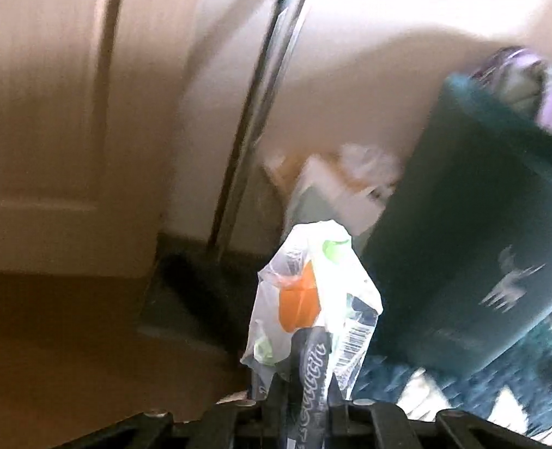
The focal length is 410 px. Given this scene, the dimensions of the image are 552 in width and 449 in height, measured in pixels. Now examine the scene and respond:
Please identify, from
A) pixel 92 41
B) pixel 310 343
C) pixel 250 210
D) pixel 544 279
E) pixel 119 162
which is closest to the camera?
pixel 310 343

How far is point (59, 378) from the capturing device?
2.196 ft

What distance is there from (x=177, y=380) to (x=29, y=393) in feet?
1.00

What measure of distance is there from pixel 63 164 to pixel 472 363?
29.00 inches

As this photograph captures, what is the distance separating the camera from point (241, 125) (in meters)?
0.70

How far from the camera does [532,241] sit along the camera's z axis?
30.8 cm

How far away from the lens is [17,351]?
67.7 cm

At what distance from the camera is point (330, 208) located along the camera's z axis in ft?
2.12

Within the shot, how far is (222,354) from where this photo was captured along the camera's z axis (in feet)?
2.71

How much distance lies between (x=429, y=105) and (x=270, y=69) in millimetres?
303

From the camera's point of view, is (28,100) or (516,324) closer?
(516,324)

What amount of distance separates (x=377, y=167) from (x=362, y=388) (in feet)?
1.52

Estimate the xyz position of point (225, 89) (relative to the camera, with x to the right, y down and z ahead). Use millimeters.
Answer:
(-95, -254, 734)

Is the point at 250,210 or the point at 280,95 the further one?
the point at 250,210

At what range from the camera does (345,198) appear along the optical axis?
2.240ft

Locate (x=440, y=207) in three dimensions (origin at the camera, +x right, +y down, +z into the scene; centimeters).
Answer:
(14.7, -1.9, 34.6)

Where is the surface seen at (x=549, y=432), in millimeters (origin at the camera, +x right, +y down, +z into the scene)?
(408, 296, 446)

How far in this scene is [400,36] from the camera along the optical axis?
0.64 metres

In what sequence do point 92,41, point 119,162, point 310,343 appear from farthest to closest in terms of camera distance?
point 119,162 > point 92,41 > point 310,343

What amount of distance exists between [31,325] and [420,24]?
0.95 metres

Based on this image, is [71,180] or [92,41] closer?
[92,41]

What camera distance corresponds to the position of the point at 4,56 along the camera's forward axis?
1.713ft

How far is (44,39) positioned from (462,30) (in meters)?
0.69
